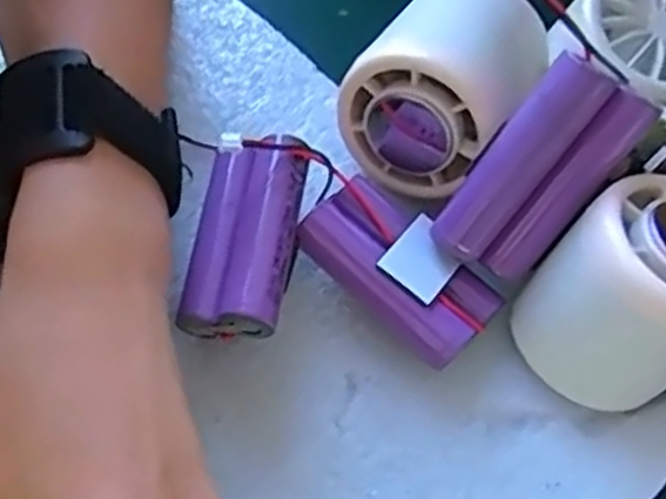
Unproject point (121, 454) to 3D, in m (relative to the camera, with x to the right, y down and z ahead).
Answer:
(-0.052, 0.050, 0.194)

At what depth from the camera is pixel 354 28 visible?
348mm

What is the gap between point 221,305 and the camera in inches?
10.01

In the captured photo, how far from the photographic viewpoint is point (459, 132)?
0.280 m

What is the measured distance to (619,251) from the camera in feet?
0.818

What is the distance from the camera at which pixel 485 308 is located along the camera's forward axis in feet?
0.920

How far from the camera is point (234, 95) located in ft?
1.028

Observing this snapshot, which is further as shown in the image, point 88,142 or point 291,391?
point 291,391

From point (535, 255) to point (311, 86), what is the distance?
102 mm

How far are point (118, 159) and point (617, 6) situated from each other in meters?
0.171

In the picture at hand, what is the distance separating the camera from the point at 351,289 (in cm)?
27.8

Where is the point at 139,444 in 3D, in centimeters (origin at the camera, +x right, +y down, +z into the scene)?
(-4.8, 4.8, 19.8)

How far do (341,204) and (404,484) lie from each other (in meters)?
0.094

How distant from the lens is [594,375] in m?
0.268

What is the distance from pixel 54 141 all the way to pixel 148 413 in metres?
0.081

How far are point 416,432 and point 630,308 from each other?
0.248 ft

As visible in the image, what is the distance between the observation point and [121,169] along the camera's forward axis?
0.771 feet

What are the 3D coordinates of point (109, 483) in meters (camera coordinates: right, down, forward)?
(-0.054, 0.056, 0.190)

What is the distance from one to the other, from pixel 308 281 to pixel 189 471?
10.0 centimetres
